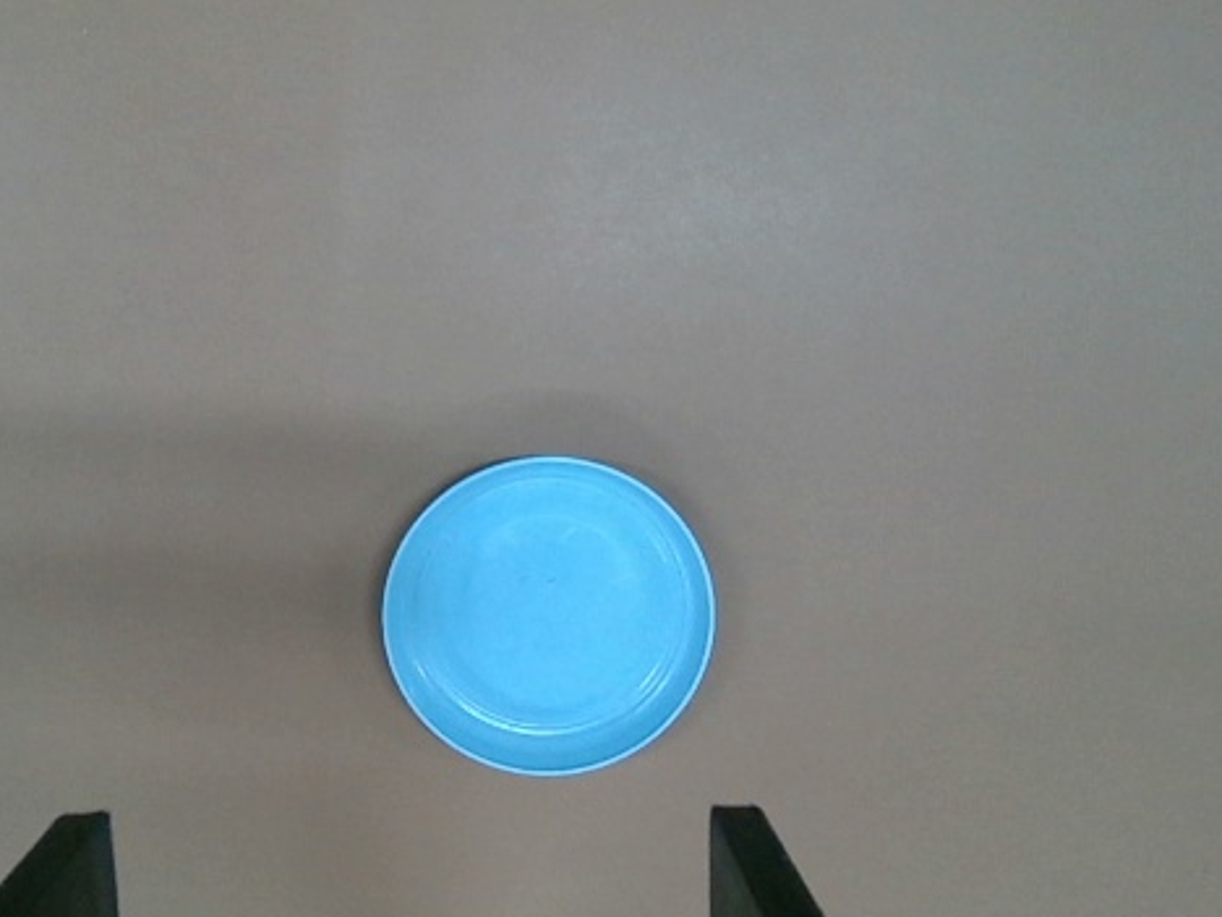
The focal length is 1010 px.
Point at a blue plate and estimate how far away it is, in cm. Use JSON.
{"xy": [552, 604], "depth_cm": 61.9}
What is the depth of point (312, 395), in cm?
60.4
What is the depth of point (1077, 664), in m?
0.626
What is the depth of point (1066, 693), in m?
0.629
